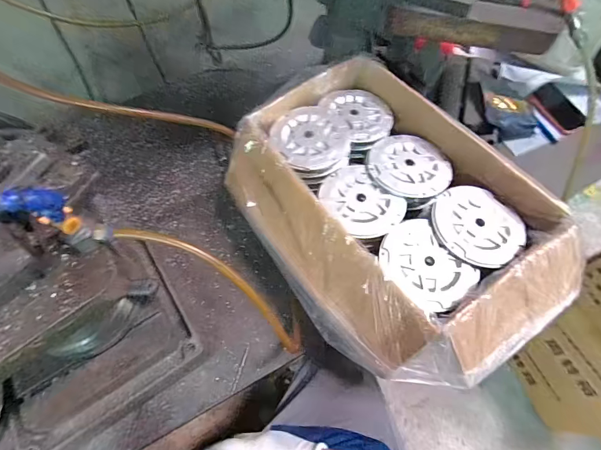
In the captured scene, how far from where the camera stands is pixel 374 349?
1.551 feet

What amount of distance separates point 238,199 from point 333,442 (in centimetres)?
41.0

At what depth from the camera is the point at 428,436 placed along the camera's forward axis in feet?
3.65

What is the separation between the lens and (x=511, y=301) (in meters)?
0.46

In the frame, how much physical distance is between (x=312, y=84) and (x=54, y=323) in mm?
514

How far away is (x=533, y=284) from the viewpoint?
0.48 metres

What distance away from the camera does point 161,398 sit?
1.927 feet

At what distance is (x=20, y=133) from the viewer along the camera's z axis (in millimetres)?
612

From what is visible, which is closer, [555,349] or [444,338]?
[444,338]

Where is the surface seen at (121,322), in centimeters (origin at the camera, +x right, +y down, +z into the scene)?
(-28.5, 15.5, 55.6)

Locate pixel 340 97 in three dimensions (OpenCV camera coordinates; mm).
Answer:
(75, -240, 660)

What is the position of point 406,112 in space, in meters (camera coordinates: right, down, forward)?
(0.192, -0.205, 0.637)

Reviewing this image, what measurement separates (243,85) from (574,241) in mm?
850

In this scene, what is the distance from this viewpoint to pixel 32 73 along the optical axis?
0.86m

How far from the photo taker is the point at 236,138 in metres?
0.59

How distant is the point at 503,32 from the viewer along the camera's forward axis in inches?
22.22

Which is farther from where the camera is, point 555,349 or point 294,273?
point 555,349

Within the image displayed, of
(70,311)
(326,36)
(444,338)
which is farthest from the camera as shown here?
(326,36)

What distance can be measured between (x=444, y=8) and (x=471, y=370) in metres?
0.54

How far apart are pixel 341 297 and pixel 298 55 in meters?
0.76

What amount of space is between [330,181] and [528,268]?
306mm

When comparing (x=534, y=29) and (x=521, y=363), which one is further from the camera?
(x=521, y=363)

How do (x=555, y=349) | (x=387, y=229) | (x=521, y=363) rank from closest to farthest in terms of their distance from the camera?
(x=387, y=229), (x=555, y=349), (x=521, y=363)
